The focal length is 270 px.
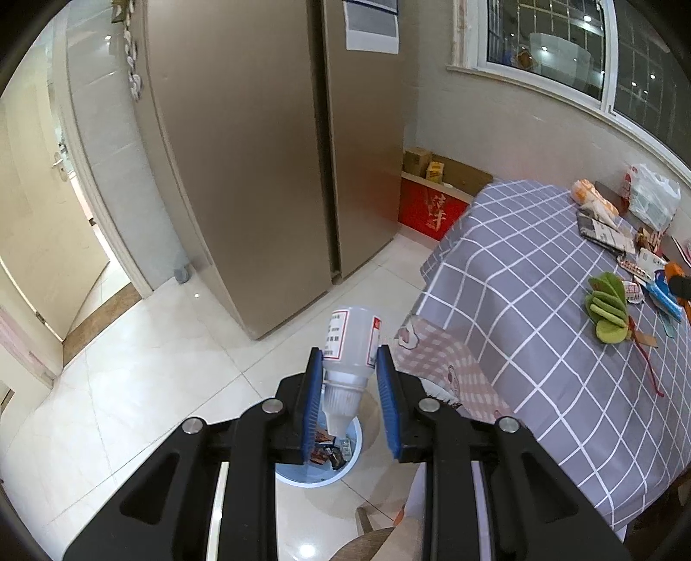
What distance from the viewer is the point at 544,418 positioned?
5.30 inches

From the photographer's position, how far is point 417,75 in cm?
105.5

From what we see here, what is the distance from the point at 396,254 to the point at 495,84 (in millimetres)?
1039

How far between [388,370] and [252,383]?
91.4 cm

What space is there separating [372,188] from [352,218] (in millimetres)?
154

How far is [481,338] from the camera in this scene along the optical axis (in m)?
0.214

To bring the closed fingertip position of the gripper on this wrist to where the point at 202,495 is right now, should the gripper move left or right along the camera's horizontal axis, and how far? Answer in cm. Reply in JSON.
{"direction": "left", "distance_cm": 3.8}

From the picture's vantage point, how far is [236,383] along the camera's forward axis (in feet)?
2.863

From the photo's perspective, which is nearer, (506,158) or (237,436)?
(237,436)

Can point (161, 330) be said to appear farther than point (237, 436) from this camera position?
Yes

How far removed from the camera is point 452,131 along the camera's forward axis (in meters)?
1.158

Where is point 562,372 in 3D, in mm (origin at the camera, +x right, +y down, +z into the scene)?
(168, 66, 150)

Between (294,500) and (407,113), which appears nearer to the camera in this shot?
(294,500)

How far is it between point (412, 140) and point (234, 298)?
1298mm

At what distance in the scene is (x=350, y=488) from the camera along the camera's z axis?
62.6cm

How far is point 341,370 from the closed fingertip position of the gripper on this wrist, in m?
0.022

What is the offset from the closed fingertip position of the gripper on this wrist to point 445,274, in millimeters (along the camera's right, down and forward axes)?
(105, -50, 144)

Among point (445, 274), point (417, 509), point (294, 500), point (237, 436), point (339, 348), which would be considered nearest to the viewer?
point (237, 436)

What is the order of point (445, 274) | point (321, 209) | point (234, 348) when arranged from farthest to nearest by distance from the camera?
point (234, 348)
point (321, 209)
point (445, 274)

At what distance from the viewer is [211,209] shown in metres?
0.582

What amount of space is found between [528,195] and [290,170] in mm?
608

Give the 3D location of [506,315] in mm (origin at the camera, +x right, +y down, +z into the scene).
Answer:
(133, 23, 194)

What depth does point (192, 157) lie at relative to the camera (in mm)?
471

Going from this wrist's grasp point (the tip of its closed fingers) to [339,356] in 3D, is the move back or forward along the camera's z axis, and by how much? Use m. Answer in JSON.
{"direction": "back", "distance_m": 0.021}

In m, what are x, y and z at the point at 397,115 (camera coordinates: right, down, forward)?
(0.197, -0.692, 0.891)

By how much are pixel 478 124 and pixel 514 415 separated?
54.19 inches

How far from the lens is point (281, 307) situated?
0.980 m
